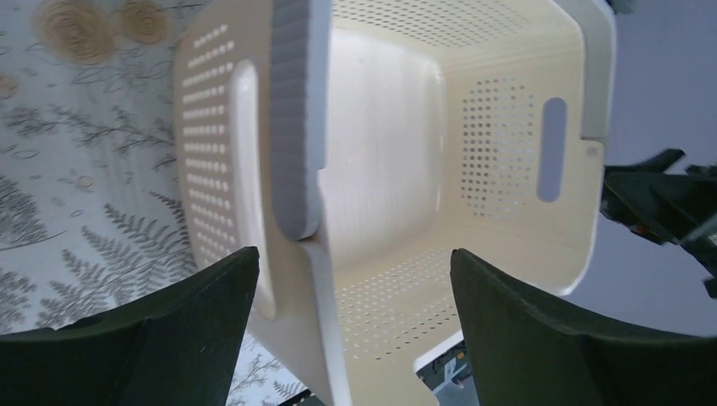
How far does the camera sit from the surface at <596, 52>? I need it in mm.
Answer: 353 millimeters.
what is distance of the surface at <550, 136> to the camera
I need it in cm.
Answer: 40.3 centimeters.
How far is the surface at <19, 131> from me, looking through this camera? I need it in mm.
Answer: 212 millimeters.
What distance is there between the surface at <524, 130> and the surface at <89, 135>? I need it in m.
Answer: 0.413 meters.
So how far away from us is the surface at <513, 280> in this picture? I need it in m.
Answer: 0.104 meters.
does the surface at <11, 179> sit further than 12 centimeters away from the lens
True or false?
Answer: True.
